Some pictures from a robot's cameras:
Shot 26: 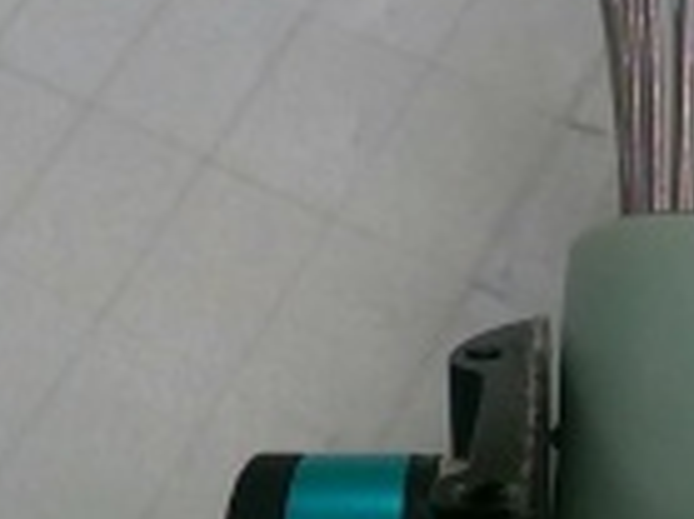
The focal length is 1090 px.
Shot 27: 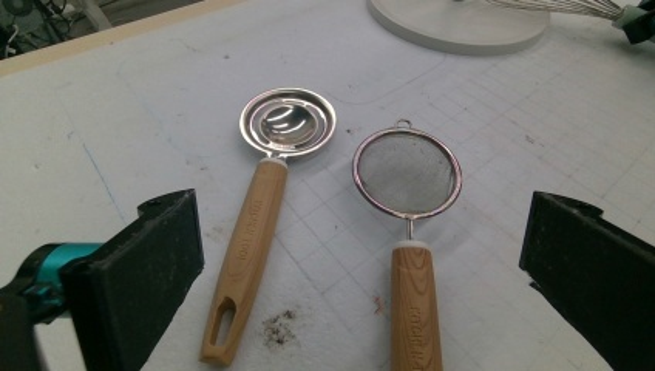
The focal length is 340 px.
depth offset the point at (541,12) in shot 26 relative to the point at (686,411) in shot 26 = 6.5 centimetres
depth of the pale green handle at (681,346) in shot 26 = 7.7 centimetres
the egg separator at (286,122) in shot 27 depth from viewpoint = 25.6 centimetres
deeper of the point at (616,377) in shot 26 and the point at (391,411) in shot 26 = the point at (391,411) in shot 26
